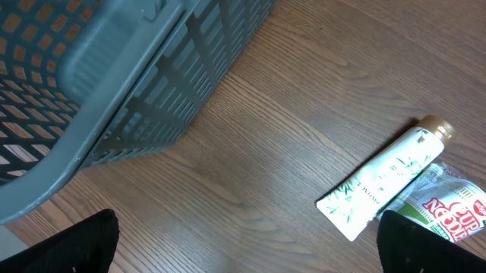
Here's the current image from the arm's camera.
**Determine the axial distance between the fingertips and the grey basket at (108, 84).**
0.067 meters

**For alignment with the grey basket, is a left correction of the hand required? Return a boolean.**
true

**Does the TCP fall short of the gold cap after 0.56 meters along its heading? Return a boolean.**
false

**How far is the grey basket from the tool's pointing line, up or down, in the wrist camera image?**
0.038 meters up

